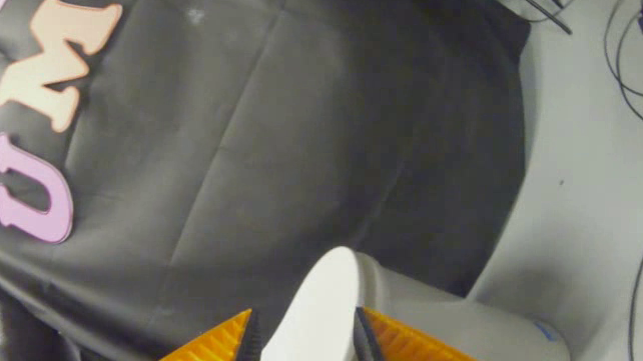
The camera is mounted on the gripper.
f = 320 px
> So how far away from us is point 125,5 in this picture, in cm?
54.9cm.
> How far is point 125,5 to point 517,85, in cm?
98.4cm.
> 20cm: is point 575,248 farther than that from the camera?
Yes.
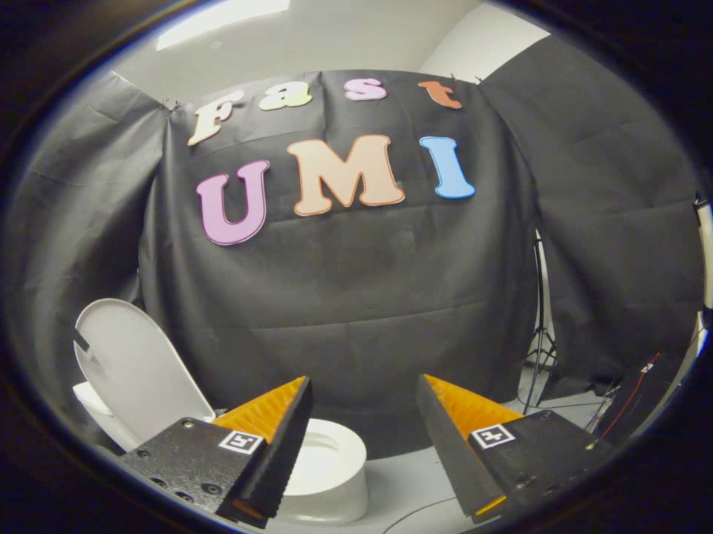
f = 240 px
> So how far away from us is the thin dark light stand at 540,334 in this picture, in cm?
81.2cm.
> How far is point 441,278 to the thin dark light stand at 540,334, in cm?
66.5cm.
> 38cm: is point 364,323 farther than that from the camera?
Yes.
